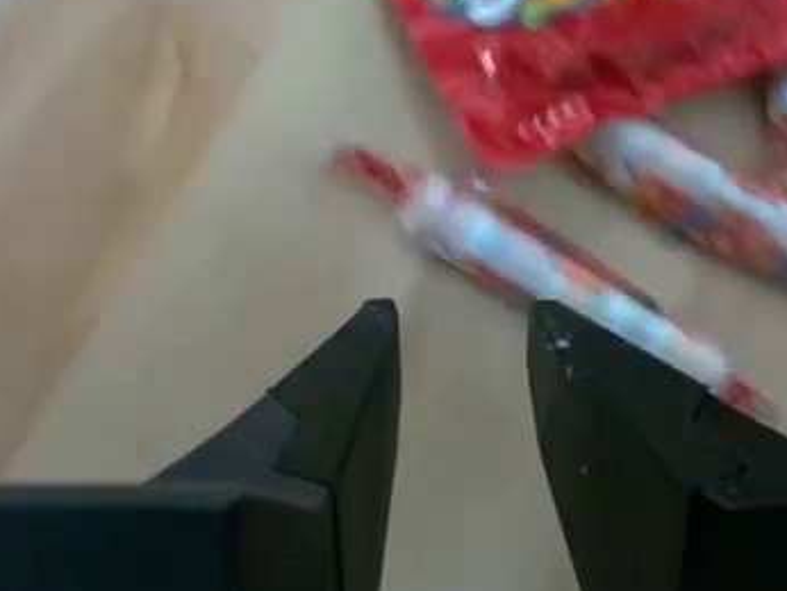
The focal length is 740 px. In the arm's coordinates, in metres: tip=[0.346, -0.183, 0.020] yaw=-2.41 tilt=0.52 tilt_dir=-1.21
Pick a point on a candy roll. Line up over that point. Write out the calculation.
Candy roll: at (485, 237)
Where the gripper would land: (429, 326)
Gap right in the picture ≈ 0.008 m
Gap up in the picture ≈ 0.016 m
Picture right, in the arm's axes = (cos(yaw), sin(yaw)) = (cos(-2.41), sin(-2.41)) = (-0.744, -0.668)
Picture up, in the arm's axes = (-sin(yaw), cos(yaw)) = (0.668, -0.744)
Move = gap right × picture right + gap up × picture up = 0.008 × (-0.744, -0.668) + 0.016 × (0.668, -0.744) = (0.005, -0.017) m
Goal = tip + move = (0.346, -0.183) + (0.005, -0.017) = (0.351, -0.200) m
Distance to move = √(0.005² + (-0.017)²) = 0.018 m
Lined up before moving (within 0.02 m)? 0.018 < 0.02, so yes
